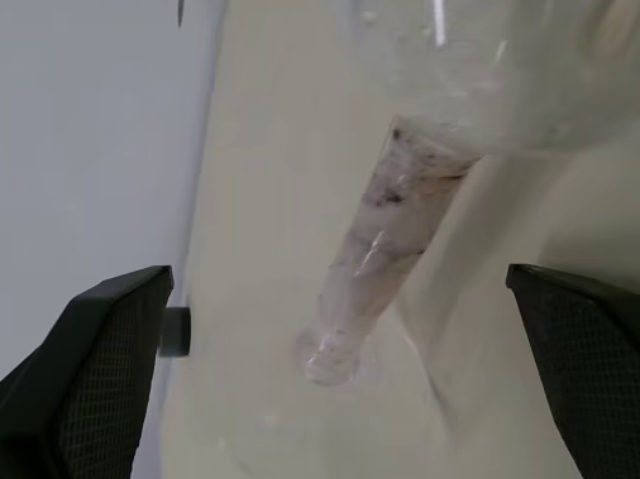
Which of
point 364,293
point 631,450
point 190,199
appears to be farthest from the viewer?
point 190,199

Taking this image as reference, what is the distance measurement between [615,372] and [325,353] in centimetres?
8.6

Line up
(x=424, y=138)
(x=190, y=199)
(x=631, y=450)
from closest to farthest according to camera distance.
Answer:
(x=631, y=450) → (x=424, y=138) → (x=190, y=199)

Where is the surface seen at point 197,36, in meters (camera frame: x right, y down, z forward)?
(-0.132, -0.221, 0.528)

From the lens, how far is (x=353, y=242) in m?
0.107

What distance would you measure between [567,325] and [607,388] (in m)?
0.012

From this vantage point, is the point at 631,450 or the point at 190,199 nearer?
the point at 631,450

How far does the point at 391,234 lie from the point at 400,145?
2.0 cm

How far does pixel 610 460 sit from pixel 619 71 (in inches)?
2.38

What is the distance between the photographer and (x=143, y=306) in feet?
0.269

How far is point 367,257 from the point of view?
0.105 metres

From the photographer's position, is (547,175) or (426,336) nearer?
(547,175)

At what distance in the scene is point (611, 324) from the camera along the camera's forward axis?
7.3 centimetres

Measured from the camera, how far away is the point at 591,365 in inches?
2.99

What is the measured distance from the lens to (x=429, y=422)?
140 mm

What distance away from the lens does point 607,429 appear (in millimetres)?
73

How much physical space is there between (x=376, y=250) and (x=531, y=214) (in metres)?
0.035

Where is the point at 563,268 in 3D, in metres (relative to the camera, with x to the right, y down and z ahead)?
(0.048, 0.006, 0.100)

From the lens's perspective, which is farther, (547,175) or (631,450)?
(547,175)

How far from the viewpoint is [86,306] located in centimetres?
7.0

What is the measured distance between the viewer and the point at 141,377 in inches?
3.11

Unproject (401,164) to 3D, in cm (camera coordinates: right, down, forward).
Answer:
(1.5, -1.4, 9.6)
